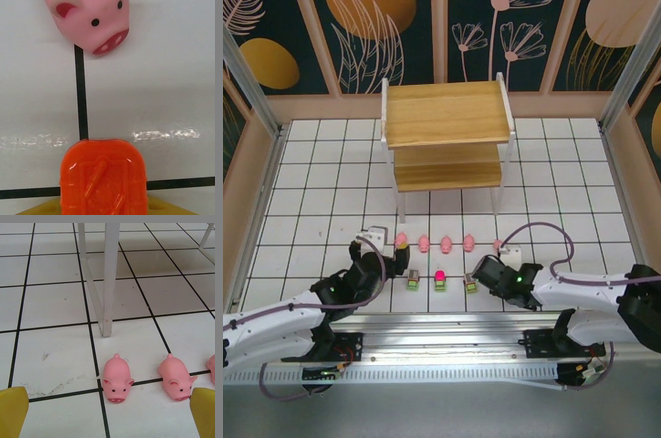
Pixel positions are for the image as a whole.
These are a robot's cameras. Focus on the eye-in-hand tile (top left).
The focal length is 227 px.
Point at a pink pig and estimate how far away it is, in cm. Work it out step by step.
Position in the image: (88, 12)
Endpoints: (54, 21), (129, 21)
Size in the image = 129 - 54 = 75 px
True size ≈ 2.9 cm
Distance from the camera = focal length × true size / size in the image = 227 × 2.9 / 75 = 8.8 cm
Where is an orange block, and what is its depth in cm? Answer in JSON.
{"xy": [104, 187], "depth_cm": 6.7}
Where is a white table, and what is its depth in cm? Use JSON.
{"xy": [200, 101], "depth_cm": 10.1}
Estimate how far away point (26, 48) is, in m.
0.104
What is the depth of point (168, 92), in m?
0.102
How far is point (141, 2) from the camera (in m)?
0.104
